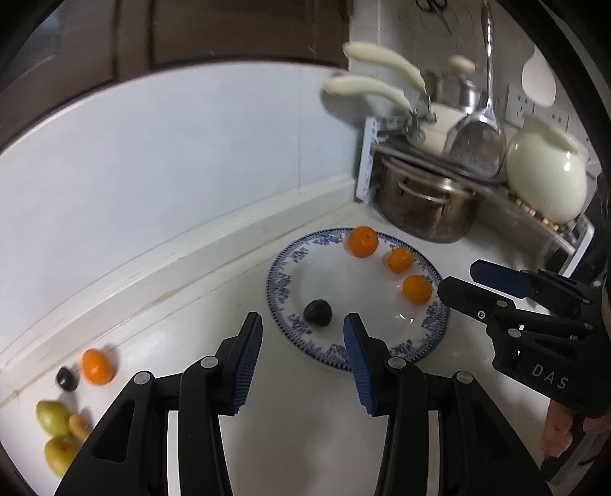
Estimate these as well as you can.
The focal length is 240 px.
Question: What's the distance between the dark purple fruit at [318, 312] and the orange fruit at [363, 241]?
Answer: about 11.8 cm

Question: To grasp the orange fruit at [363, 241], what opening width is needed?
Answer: about 4.0 cm

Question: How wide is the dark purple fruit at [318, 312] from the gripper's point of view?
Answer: about 2.7 cm

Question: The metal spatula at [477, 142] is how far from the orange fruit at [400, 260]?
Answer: about 20.4 cm

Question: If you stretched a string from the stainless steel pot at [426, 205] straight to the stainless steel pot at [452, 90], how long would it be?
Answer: about 18.7 cm

